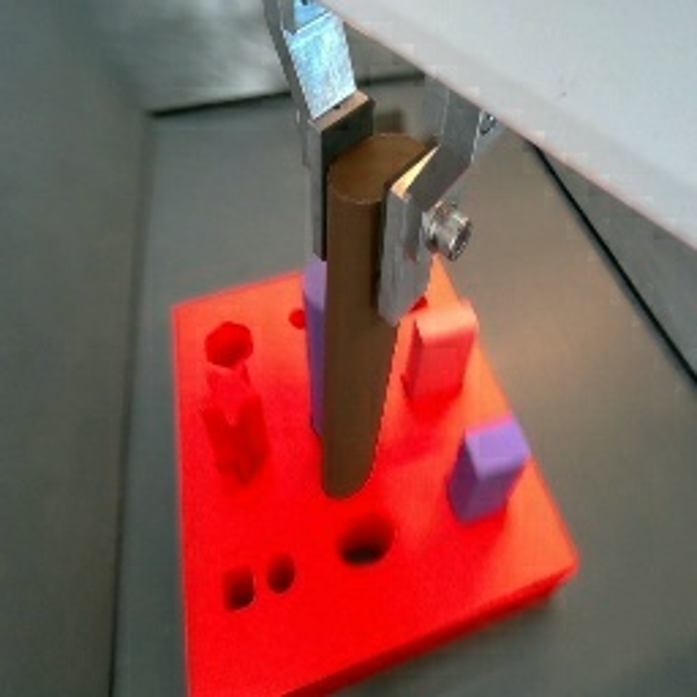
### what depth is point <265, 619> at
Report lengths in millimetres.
241 mm

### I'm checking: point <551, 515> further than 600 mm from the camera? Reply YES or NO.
NO

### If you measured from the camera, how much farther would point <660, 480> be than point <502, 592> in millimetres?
86 mm

